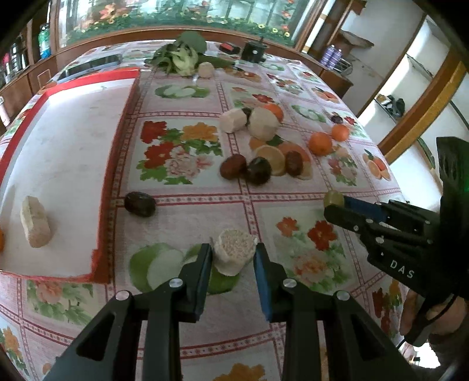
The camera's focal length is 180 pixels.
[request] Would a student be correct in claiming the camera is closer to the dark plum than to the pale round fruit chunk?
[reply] No.
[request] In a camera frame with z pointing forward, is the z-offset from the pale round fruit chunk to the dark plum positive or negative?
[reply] Positive.
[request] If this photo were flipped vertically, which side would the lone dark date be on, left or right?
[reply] Left.
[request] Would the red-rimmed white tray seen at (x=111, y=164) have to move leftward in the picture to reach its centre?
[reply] No.
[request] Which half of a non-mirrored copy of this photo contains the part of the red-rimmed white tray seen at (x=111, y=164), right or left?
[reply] Left.
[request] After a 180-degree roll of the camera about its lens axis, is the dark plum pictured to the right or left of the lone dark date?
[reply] Left.
